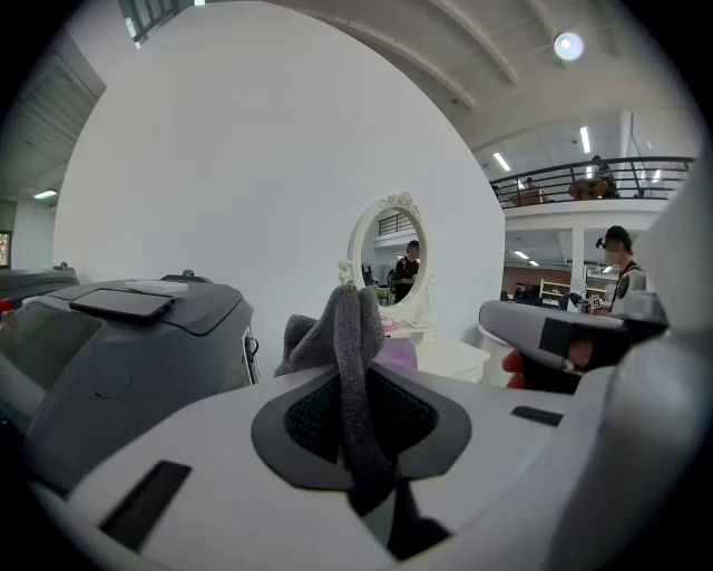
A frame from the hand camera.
Input: Could you estimate how far the cloth at x=353, y=357 is from the camera in centimeters?
Output: 9.5
Input: Which is at a greater distance from the camera, the point at x=458, y=220 or the point at x=427, y=184?
Output: point at x=458, y=220
Input: Which of the point at x=358, y=339 and the point at x=335, y=226 is at the greater distance from the camera?
Output: point at x=335, y=226
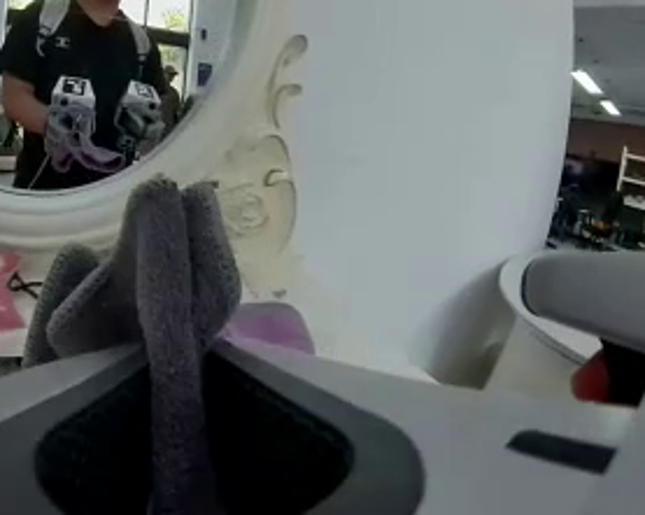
Input: Could you estimate how far the grey cloth at x=164, y=280 is from the camera in centimeters?
Output: 9.1
Input: Which is at a greater distance from the camera, the point at x=238, y=12 or the point at x=196, y=441?
Output: point at x=238, y=12
